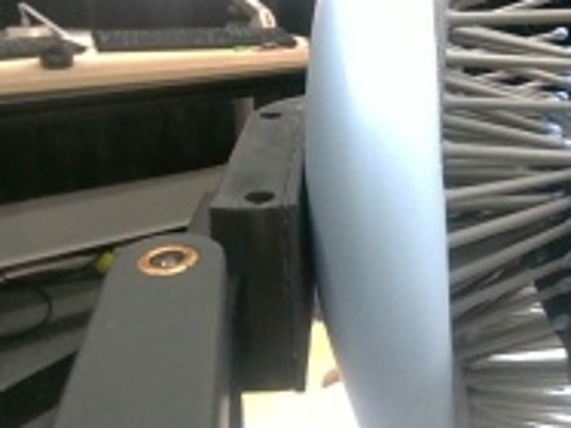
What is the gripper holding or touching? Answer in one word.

Brush

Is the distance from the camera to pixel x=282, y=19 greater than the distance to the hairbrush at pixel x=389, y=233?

Yes.

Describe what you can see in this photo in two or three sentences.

A pale blue object with many grey bristles takes up the right side, right next to a black block-shaped part with holes in it. A dark grey arm with a copper-coloured ring sits at the lower left. Behind them is a light wooden desktop with dark items on it, including what looks like a keyboard.

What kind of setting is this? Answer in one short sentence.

It looks like an indoor workspace with a light wooden desk in the background.

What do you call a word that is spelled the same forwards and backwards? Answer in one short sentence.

It is called a palindrome.

